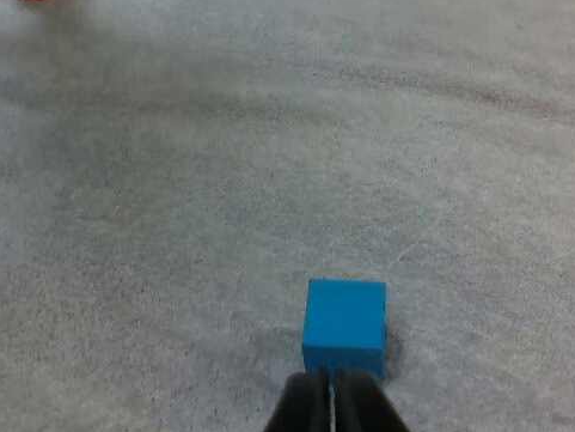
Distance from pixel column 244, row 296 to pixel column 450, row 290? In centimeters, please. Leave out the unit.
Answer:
11.5
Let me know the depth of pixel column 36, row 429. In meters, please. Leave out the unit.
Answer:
0.369
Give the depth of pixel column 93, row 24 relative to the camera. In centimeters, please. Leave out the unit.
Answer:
60.9
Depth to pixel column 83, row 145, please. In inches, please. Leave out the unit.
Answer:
20.1
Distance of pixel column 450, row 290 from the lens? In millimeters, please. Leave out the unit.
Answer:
403
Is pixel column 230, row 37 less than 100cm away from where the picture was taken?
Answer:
yes
